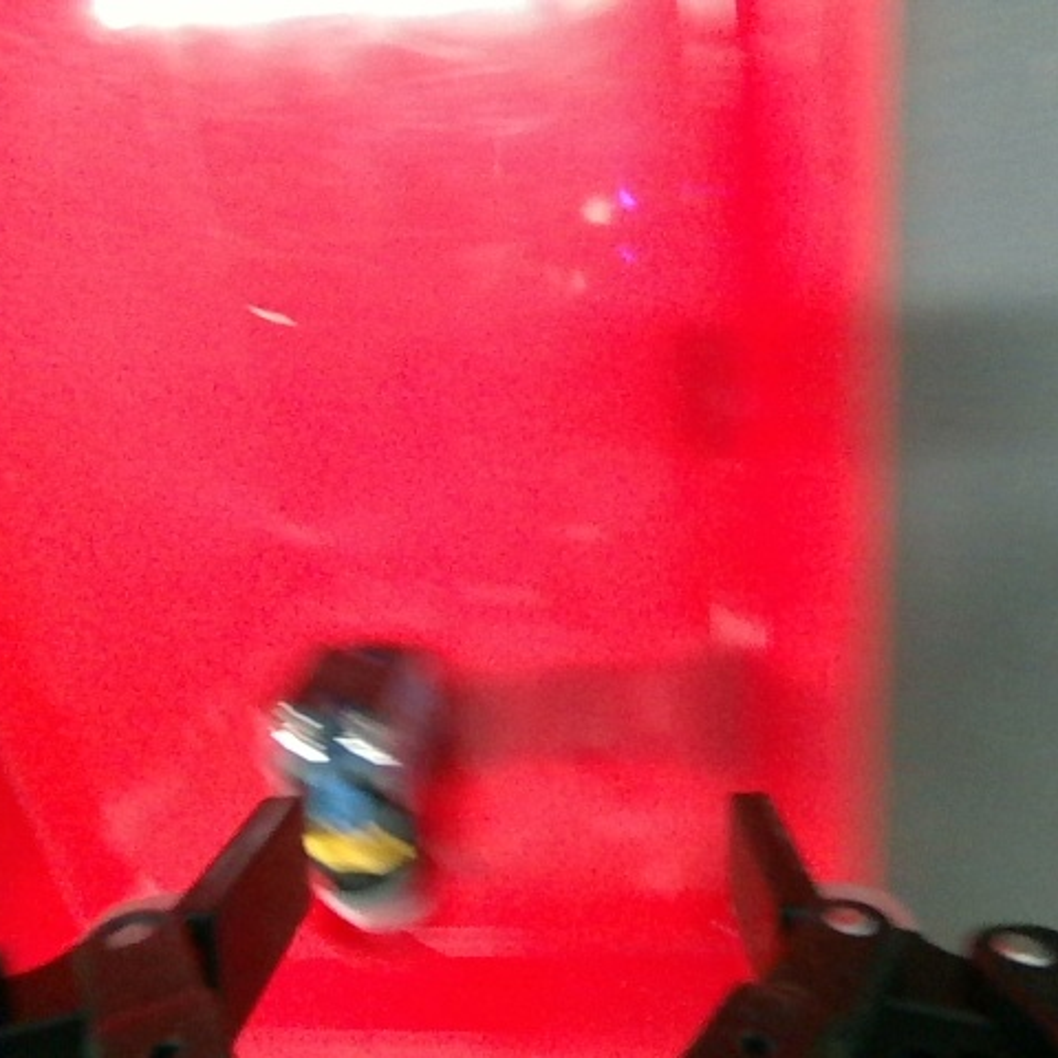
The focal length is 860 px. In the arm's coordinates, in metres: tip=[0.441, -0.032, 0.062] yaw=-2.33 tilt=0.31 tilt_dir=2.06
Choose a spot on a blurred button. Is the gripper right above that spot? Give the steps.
Blurred button: pixel (360, 781)
Spot straight below the gripper: (558, 681)
Offset right in the image ~ -0.045 m
Offset up in the image ~ -0.012 m
Image right, in the arm's axes = (cos(yaw), sin(yaw)) = (cos(-2.33), sin(-2.33)) = (-0.688, -0.725)
Image up, in the arm's axes = (-sin(yaw), cos(yaw)) = (0.725, -0.688)
Move = offset right * image right + offset up * image up = -0.045 * (-0.688, -0.725) + (-0.012) * (0.725, -0.688) = (0.022, 0.041) m
New position = tip + move = (0.441, -0.032) + (0.022, 0.041) = (0.463, 0.009) m
Distance to move = sqrt(0.022**2 + 0.041**2) = 0.047 m
Lined up (within 0.02 m)? 0.047 >= 0.02, so no
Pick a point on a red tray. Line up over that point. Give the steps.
Red tray: pixel (589, 333)
Spot straight below the gripper: (558, 681)
Offset right in the image ~ 0.009 m
Offset up in the image ~ 0.090 m
Image right, in the arm's axes = (cos(yaw), sin(yaw)) = (cos(-2.33), sin(-2.33)) = (-0.688, -0.725)
Image up, in the arm's axes = (-sin(yaw), cos(yaw)) = (0.725, -0.688)
Move = offset right * image right + offset up * image up = 0.009 * (-0.688, -0.725) + 0.090 * (0.725, -0.688) = (0.059, -0.068) m
New position = tip + move = (0.441, -0.032) + (0.059, -0.068) = (0.500, -0.100) m
Distance to move = sqrt(0.059**2 + (-0.068)**2) = 0.090 m
Lined up before moving (within 0.02 m)? 0.090 >= 0.02, so no
